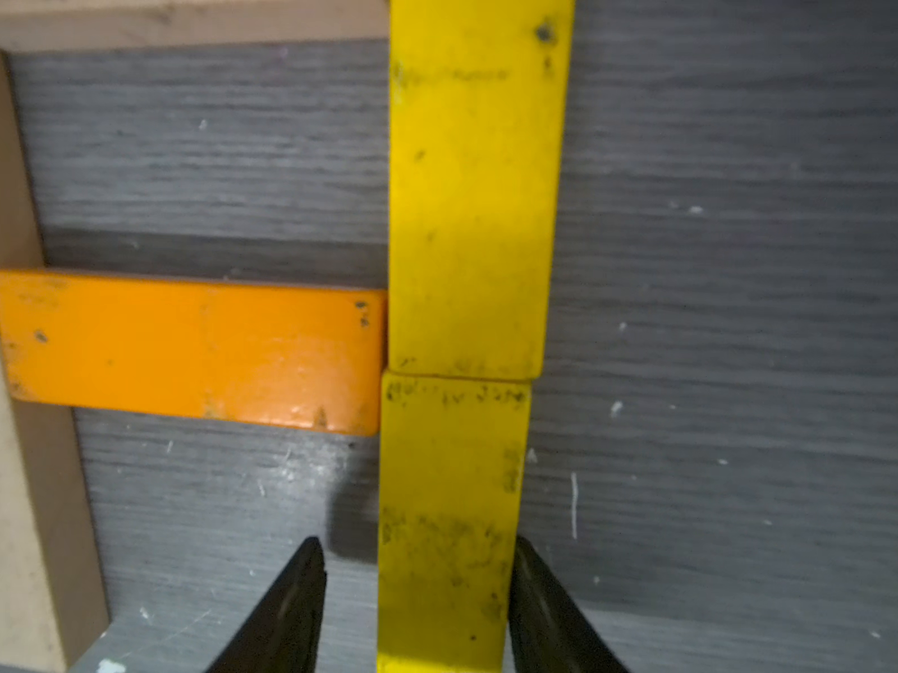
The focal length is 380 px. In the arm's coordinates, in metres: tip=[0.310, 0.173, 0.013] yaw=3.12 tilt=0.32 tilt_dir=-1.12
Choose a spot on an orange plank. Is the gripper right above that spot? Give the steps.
Orange plank: pixel (196, 349)
Spot straight below the gripper: (426, 553)
Offset right in the image ≈ -0.048 m
Offset up in the image ≈ 0.051 m
Image right, in the arm's axes = (cos(yaw), sin(yaw)) = (cos(3.12), sin(3.12)) = (-1.000, 0.022)
Image up, in the arm's axes = (-sin(yaw), cos(yaw)) = (-0.022, -1.000)
Move = offset right · image right + offset up · image up = -0.048 · (-1.000, 0.022) + 0.051 · (-0.022, -1.000) = (0.047, -0.052) m
New position = tip + move = (0.310, 0.173) + (0.047, -0.052) = (0.357, 0.121) m
Length of the move = √(0.047² + (-0.052)²) = 0.070 m
Lined up (within 0.02 m)? 0.070 ≥ 0.02, so no
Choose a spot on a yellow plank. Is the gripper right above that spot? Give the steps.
Yellow plank: pixel (480, 57)
Spot straight below the gripper: (426, 553)
Offset right in the image ≈ 0.010 m
Offset up in the image ≈ 0.097 m
Image right, in the arm's axes = (cos(yaw), sin(yaw)) = (cos(3.12), sin(3.12)) = (-1.000, 0.022)
Image up, in the arm's axes = (-sin(yaw), cos(yaw)) = (-0.022, -1.000)
Move = offset right · image right + offset up · image up = 0.010 · (-1.000, 0.022) + 0.097 · (-0.022, -1.000) = (-0.012, -0.097) m
New position = tip + move = (0.310, 0.173) + (-0.012, -0.097) = (0.298, 0.076) m
Length of the move = √((-0.012)² + (-0.097)²) = 0.098 m
Lined up (within 0.02 m)? 0.098 ≥ 0.02, so no
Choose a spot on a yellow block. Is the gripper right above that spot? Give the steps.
Yellow block: pixel (454, 424)
Spot straight below the gripper: (426, 553)
Offset right in the image ≈ 0.007 m
Offset up in the image ≈ 0.039 m
Image right, in the arm's axes = (cos(yaw), sin(yaw)) = (cos(3.12), sin(3.12)) = (-1.000, 0.022)
Image up, in the arm's axes = (-sin(yaw), cos(yaw)) = (-0.022, -1.000)
Move = offset right · image right + offset up · image up = 0.007 · (-1.000, 0.022) + 0.039 · (-0.022, -1.000) = (-0.008, -0.039) m
New position = tip + move = (0.310, 0.173) + (-0.008, -0.039) = (0.302, 0.134) m
Length of the move = √((-0.008)² + (-0.039)²) = 0.040 m
Lined up (within 0.02 m)? 0.040 ≥ 0.02, so no
